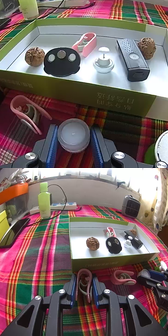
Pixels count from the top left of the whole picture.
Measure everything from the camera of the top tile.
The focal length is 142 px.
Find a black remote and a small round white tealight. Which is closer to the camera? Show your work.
Black remote: at (132, 59), depth ≈ 14.9 cm
Small round white tealight: at (73, 138), depth ≈ 11.4 cm
Comparison: 11.4 < 14.9
Closer: small round white tealight
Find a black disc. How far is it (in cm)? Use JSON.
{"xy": [61, 62], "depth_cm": 17.1}
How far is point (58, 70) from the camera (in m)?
0.17
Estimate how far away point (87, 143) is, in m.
0.11
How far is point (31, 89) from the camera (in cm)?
15.9
